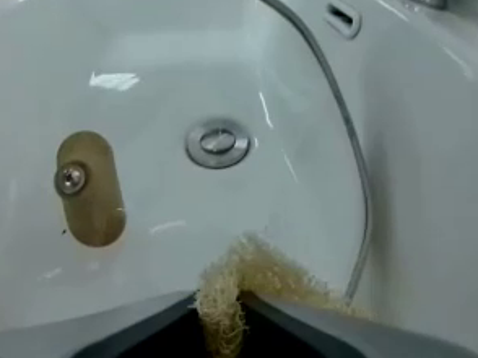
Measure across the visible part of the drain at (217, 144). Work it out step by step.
True size ≈ 6.2 cm
Edges: (186, 144), (249, 144)
Size in the image = 249 - 186 = 63 px
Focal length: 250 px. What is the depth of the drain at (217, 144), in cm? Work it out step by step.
Depth = focal length × true size / size in the image = 250 × 6.2 / 63 = 24.6 cm
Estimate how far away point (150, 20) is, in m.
0.370
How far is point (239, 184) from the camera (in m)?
0.206
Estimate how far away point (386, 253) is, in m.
0.109
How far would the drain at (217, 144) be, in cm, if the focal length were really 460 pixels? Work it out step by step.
Depth = focal length × true size / size in the image = 460 × 6.2 / 63 = 45.3 cm
